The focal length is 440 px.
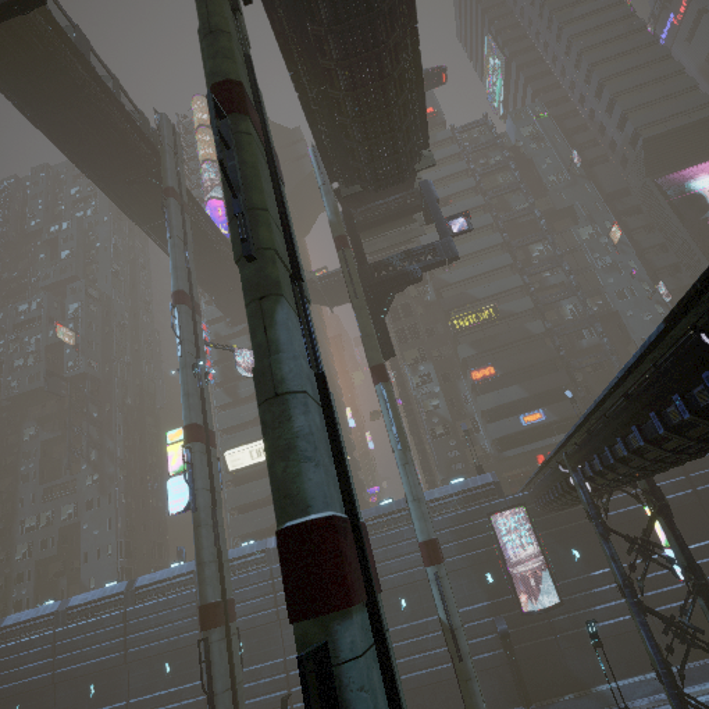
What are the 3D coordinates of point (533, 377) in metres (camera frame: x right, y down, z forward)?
(18.05, 2.36, 43.72)

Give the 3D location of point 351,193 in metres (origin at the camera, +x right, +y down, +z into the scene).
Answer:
(-0.11, -9.02, 25.67)

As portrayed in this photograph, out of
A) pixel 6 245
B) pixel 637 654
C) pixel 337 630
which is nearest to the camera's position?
pixel 337 630

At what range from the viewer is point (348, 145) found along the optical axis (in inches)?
880

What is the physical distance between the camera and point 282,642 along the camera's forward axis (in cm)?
3081

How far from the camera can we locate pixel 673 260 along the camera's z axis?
4933 centimetres

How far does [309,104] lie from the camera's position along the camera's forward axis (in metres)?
21.9

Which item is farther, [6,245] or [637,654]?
[6,245]

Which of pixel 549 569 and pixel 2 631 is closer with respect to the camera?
pixel 549 569

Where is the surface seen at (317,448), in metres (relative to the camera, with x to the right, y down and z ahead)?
(-0.49, 1.31, 6.12)

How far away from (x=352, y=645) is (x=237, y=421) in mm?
48566

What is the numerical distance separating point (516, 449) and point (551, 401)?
608 cm

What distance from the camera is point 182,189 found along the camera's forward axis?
1359 inches

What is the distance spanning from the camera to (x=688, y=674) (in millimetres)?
23169

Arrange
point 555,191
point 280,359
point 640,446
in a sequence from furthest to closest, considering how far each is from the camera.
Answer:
point 555,191
point 640,446
point 280,359

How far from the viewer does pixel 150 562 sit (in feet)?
185

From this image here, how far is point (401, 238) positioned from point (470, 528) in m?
24.7

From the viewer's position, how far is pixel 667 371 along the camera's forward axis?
8952 millimetres

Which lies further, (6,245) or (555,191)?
(6,245)

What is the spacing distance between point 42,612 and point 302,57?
43.9 m

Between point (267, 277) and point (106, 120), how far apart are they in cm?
3229

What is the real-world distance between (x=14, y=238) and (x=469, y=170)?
72999 mm

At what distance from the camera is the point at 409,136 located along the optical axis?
75.1ft
